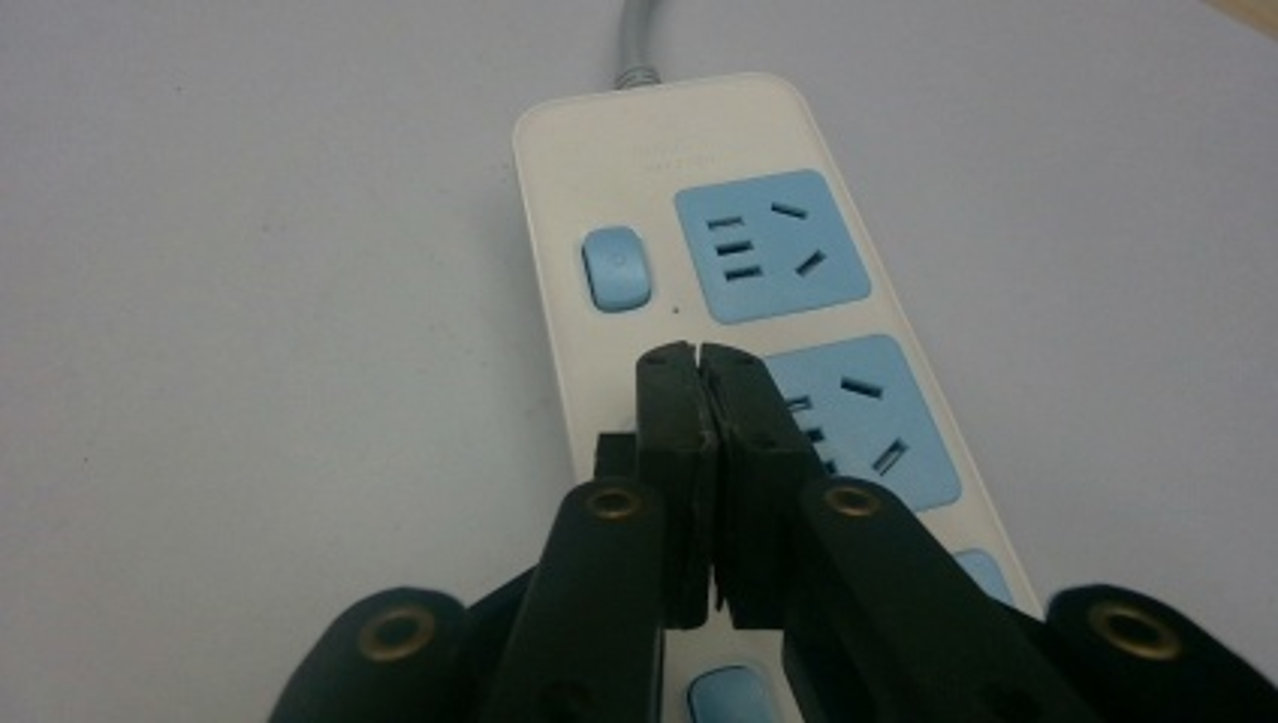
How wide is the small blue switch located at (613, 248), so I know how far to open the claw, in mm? Something like 11 mm.
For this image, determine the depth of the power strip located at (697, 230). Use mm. The depth is 137 mm.
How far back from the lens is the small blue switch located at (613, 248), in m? Roughly 0.132 m.
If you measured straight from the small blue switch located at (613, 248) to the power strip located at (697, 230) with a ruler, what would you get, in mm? The distance is about 19 mm.
